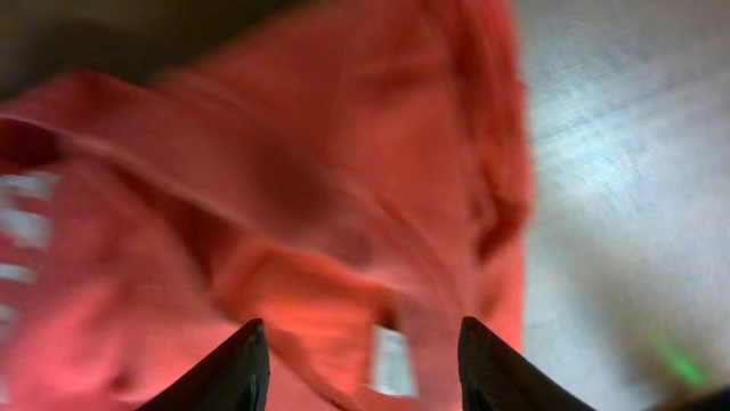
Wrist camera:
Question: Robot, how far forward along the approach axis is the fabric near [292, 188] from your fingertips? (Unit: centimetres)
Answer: 3.6 centimetres

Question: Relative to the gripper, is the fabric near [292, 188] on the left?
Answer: yes

